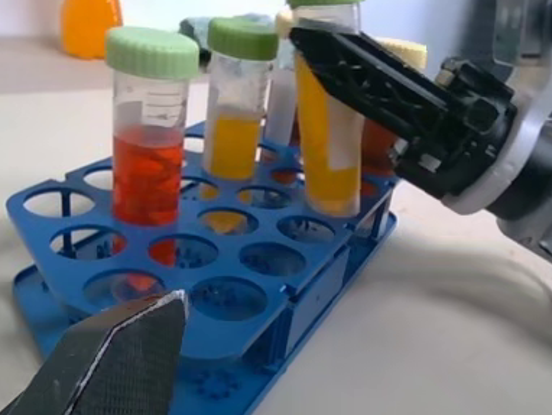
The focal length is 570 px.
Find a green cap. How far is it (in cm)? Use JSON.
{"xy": [145, 52], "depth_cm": 19.8}
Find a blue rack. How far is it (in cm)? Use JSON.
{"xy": [282, 252], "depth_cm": 24.2}
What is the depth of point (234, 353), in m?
0.177
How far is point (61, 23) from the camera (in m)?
0.589
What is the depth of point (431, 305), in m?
0.306
